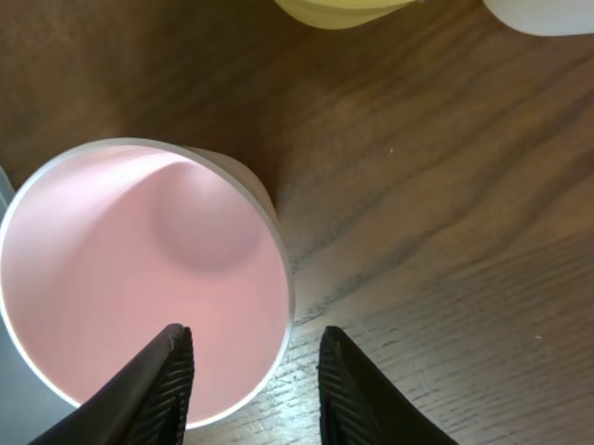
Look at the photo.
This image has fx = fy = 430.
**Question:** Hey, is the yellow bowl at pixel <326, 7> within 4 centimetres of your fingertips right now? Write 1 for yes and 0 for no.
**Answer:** 0

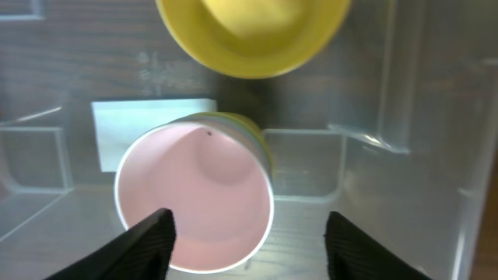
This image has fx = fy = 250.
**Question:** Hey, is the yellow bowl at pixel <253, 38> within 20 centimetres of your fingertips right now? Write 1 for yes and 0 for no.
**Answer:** 1

